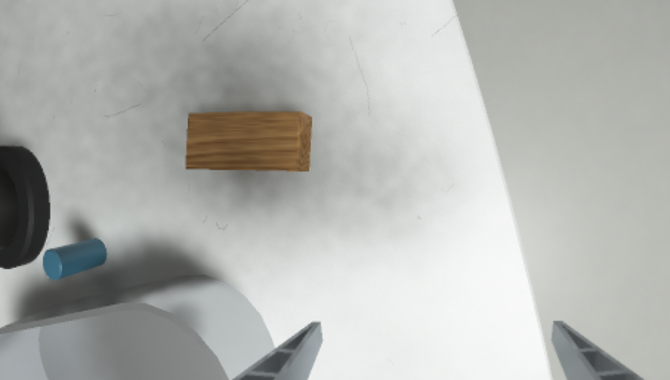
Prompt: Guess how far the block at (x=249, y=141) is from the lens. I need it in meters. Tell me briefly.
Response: Looking through the camera, the block at (x=249, y=141) is about 0.222 m away.

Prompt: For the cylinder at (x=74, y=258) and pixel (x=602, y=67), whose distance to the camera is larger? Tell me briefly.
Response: As for the cylinder at (x=74, y=258) and pixel (x=602, y=67), the farther away is pixel (x=602, y=67).

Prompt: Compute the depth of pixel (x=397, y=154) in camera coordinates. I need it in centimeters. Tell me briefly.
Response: In this image, the depth of pixel (x=397, y=154) is roughly 23.3 cm.

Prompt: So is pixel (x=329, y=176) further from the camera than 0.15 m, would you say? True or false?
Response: true

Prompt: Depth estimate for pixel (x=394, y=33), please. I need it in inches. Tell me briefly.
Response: The estimated depth of pixel (x=394, y=33) from the camera is 9.1 in.

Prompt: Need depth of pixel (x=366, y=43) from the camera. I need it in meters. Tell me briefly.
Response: Pixel (x=366, y=43) lies at roughly 0.234 m from the camera.

